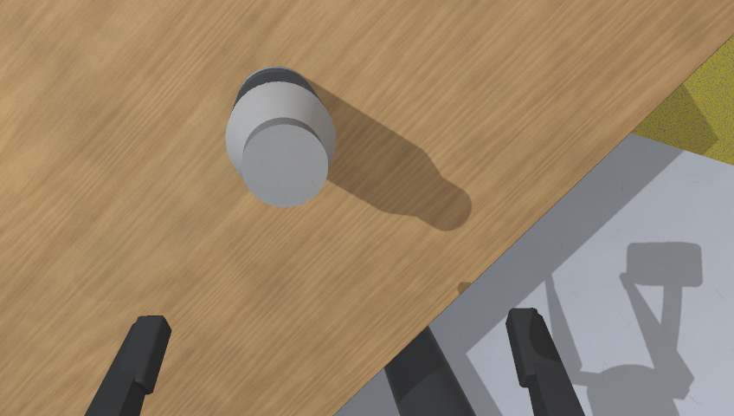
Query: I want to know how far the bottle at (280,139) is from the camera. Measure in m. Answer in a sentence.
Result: The z-distance from the camera to the bottle at (280,139) is 0.172 m.
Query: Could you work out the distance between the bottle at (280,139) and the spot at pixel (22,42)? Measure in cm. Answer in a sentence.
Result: As the crow flies, the bottle at (280,139) to the spot at pixel (22,42) is 18.5 cm.
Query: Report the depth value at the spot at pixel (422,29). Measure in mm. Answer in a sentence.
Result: The spot at pixel (422,29) sits 297 mm from the camera.
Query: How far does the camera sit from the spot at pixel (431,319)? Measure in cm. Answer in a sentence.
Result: The spot at pixel (431,319) appears at a camera distance of 37.1 cm.
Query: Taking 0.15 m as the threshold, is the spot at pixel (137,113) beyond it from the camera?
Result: yes
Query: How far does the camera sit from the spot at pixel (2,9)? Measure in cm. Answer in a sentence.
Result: In camera coordinates, the spot at pixel (2,9) has a depth of 25.5 cm.
